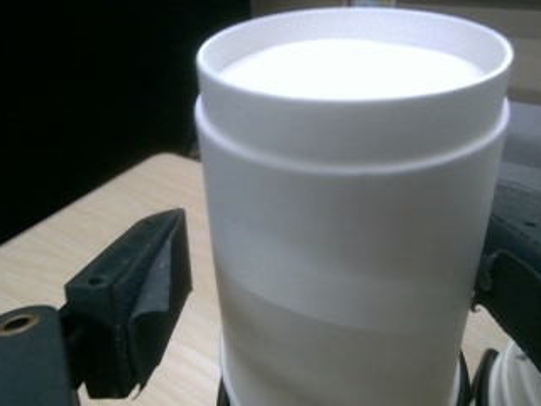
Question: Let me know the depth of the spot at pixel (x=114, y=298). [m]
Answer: I'd estimate 0.065 metres.

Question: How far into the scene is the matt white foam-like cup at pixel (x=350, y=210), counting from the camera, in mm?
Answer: Estimated at 69 millimetres.

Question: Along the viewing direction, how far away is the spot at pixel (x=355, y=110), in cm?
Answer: 6.0 centimetres or so.

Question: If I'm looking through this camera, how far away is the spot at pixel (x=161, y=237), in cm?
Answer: About 8.3 centimetres from the camera.

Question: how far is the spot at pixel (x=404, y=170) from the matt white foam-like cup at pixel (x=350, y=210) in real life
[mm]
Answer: I get 12 millimetres.

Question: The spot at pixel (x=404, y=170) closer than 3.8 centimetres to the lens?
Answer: No

